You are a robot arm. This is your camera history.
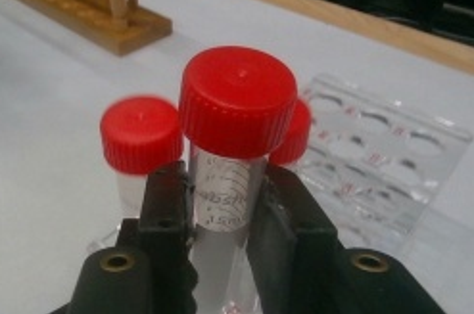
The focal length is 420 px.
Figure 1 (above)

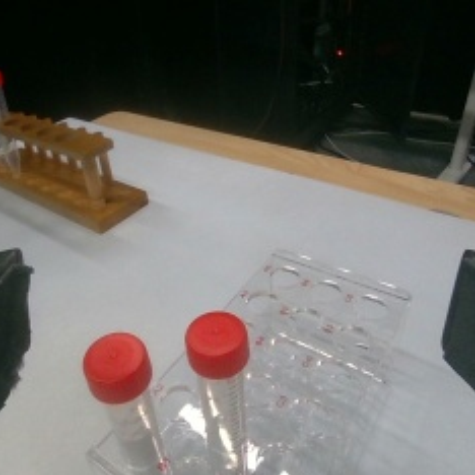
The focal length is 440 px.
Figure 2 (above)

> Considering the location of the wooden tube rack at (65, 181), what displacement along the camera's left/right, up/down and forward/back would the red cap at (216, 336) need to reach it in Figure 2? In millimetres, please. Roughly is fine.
left 148; up 99; forward 351
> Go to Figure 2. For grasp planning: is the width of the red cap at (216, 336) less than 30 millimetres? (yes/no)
yes
